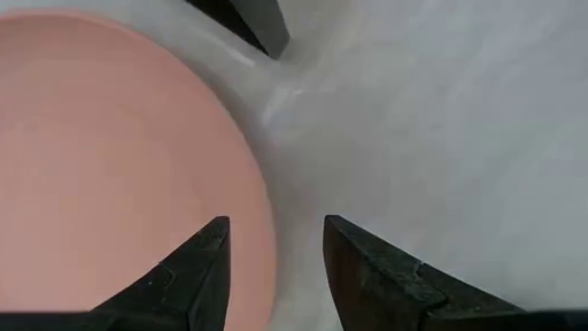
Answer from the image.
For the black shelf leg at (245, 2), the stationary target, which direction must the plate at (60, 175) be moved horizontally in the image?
Right.

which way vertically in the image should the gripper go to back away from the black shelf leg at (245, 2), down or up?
Down.

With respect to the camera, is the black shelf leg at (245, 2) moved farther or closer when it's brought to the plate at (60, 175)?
Farther.

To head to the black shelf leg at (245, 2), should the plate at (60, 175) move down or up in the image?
Up.

